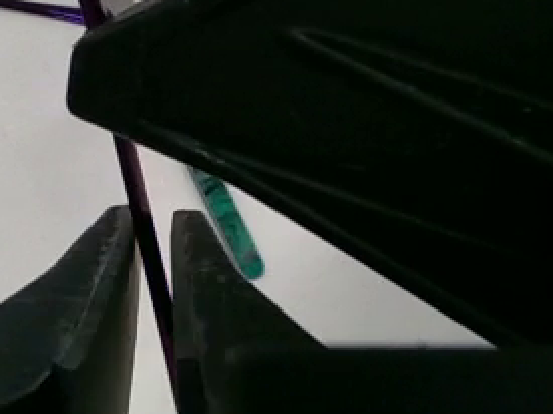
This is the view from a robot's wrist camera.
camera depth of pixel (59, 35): 14.1 inches
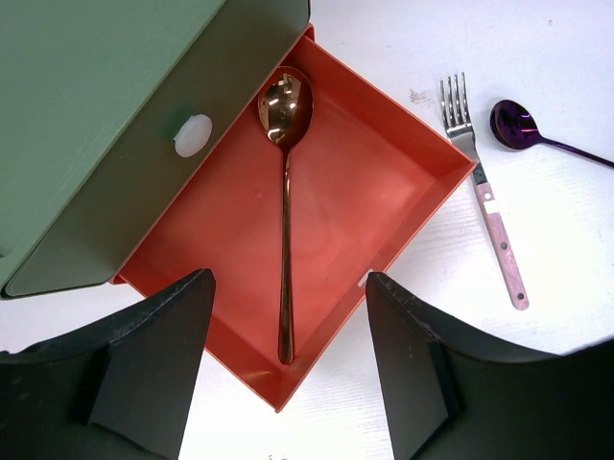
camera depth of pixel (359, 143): 10.9 inches
